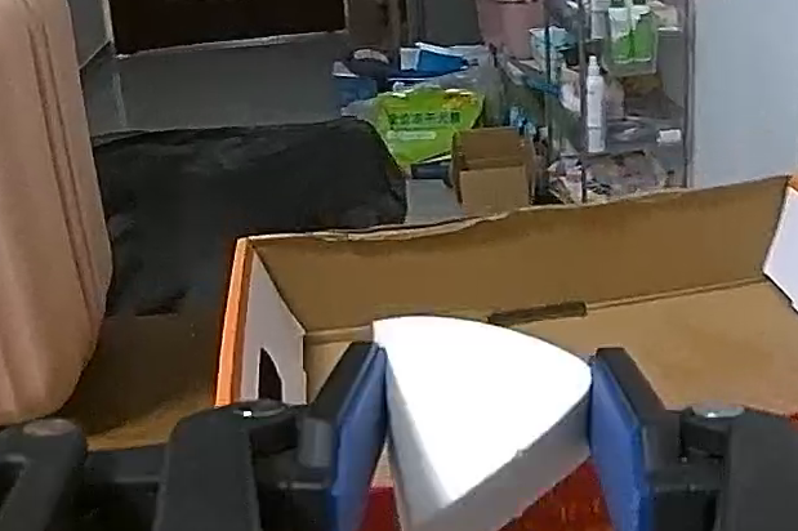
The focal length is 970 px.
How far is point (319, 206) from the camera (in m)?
1.244
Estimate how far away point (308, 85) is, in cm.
400.8
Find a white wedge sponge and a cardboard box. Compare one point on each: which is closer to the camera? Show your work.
White wedge sponge: pixel (485, 407), depth ≈ 13.8 cm
Cardboard box: pixel (493, 157), depth ≈ 234.5 cm
Compare the depths: 13.8 < 234.5
Closer: white wedge sponge
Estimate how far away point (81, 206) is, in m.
0.489
